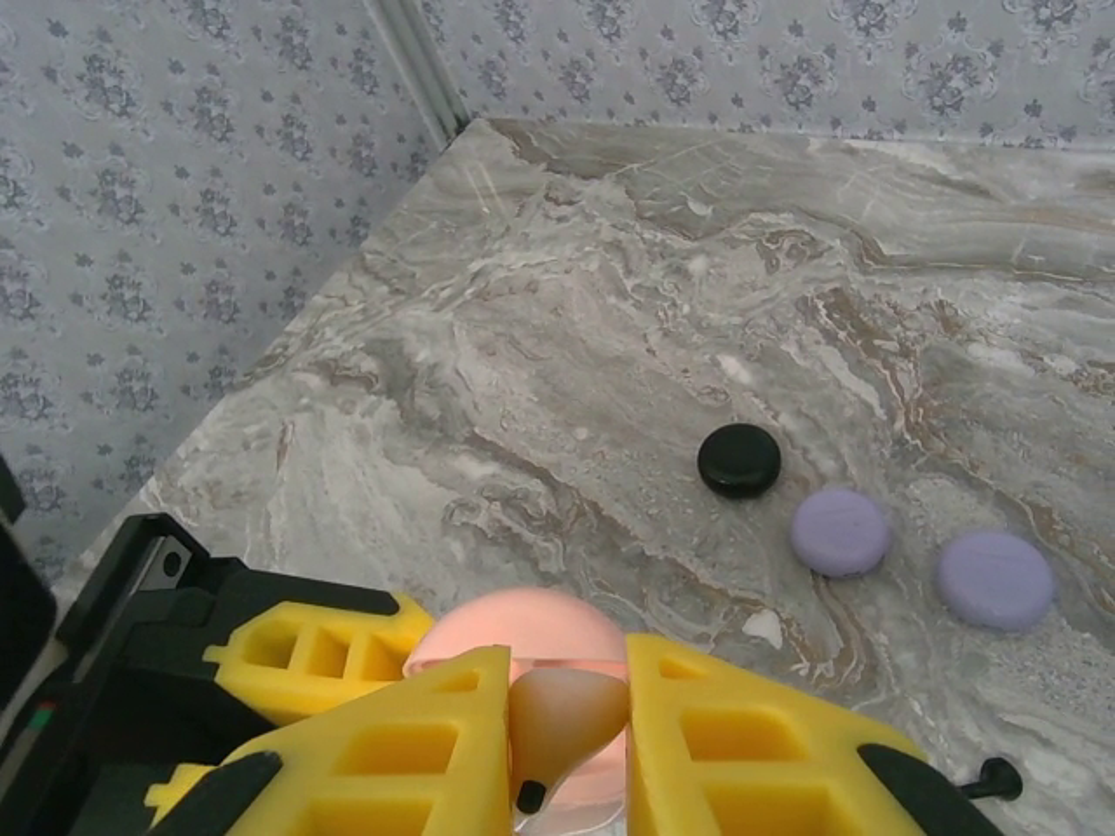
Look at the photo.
If the robot clears objects from left to right in the image, which does it pick first, the marble or the black round disc?
Answer:
the marble
If the image were flipped left-to-right, on which side of the black round disc would the marble be, right or left?
Answer:
right
